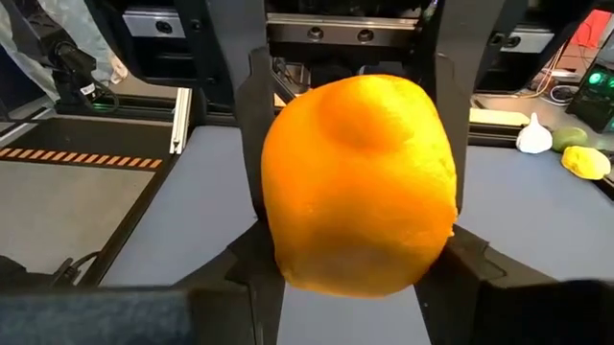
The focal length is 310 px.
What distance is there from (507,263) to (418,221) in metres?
0.022

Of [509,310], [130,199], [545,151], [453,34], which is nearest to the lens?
[509,310]

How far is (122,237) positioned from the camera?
378 millimetres

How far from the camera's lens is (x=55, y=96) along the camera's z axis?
0.607 m

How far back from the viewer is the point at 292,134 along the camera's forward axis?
0.073 meters

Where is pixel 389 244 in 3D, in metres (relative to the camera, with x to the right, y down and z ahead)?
(0.018, 0.016, 0.068)

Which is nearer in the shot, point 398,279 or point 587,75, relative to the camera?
point 398,279

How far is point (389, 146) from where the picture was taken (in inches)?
2.52

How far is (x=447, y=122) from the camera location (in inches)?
3.87

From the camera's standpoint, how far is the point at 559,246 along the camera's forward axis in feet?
1.364

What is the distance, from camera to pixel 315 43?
0.114 m

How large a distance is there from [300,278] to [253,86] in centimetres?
5.9

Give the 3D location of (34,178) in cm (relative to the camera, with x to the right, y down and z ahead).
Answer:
(-40.4, 0.8, 45.8)

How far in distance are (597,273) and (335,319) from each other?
34.0cm

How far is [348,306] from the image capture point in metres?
0.328

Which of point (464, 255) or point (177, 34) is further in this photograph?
point (177, 34)

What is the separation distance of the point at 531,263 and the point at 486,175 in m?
0.184

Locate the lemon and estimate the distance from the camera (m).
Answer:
(358,187), 0.065 m
